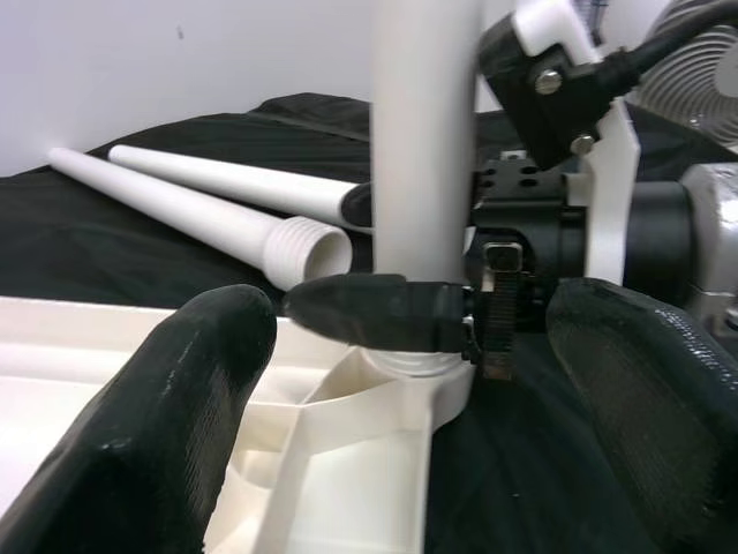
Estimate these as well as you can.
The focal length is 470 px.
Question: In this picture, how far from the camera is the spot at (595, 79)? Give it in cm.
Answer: Roughly 12.5 centimetres.

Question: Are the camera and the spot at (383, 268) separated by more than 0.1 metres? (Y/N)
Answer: Y.

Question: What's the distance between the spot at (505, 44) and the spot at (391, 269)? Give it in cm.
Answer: Roughly 8.6 centimetres in a straight line.

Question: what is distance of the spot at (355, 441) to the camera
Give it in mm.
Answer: The depth is 190 millimetres.

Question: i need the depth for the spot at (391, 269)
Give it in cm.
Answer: I'd say 18.1 centimetres.

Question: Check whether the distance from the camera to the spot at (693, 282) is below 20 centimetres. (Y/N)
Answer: Y.

